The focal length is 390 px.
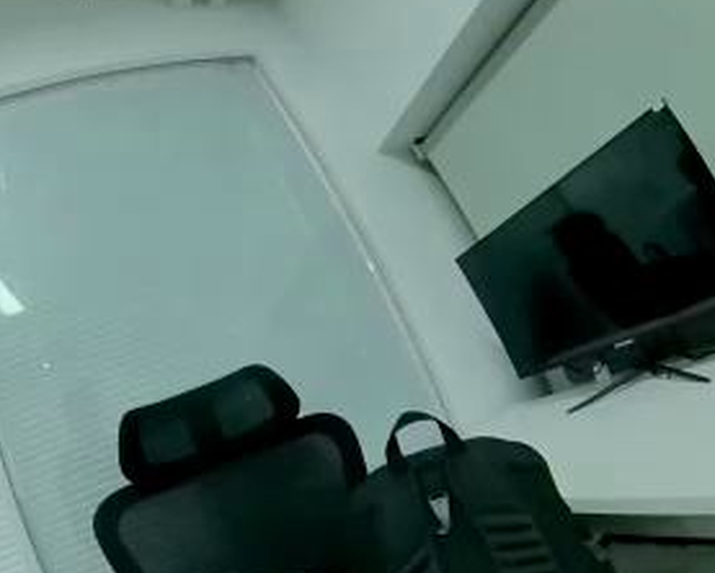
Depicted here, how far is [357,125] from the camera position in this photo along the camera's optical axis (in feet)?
5.396

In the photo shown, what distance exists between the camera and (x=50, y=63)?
1.205 metres

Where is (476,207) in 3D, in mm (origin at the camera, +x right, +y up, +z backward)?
(445, 298, -1529)

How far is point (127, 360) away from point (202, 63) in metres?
1.308

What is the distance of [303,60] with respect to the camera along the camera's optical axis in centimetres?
173.5

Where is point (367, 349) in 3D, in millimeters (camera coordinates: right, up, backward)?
(35, -191, -1204)

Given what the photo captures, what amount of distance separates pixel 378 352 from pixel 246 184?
701 millimetres

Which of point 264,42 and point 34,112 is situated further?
point 264,42

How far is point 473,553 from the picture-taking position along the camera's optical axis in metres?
0.392

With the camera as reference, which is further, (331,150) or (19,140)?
(331,150)

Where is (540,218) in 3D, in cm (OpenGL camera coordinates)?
(43.8, 17.1, -96.2)

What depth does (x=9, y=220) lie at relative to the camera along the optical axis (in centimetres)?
88.6

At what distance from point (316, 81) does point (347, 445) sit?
5.039ft

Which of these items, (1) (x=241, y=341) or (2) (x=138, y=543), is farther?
(1) (x=241, y=341)

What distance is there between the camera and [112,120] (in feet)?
3.927

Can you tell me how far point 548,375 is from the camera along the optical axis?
142.4cm

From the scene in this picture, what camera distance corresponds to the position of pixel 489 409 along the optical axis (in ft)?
4.235

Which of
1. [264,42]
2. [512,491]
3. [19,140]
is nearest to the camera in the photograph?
[512,491]

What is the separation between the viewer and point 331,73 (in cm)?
172.8

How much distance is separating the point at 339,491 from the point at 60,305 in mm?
867

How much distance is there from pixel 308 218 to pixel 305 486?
891mm

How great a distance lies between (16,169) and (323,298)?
3.589 feet

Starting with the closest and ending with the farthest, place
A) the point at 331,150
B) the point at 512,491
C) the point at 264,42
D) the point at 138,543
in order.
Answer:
the point at 512,491, the point at 138,543, the point at 331,150, the point at 264,42
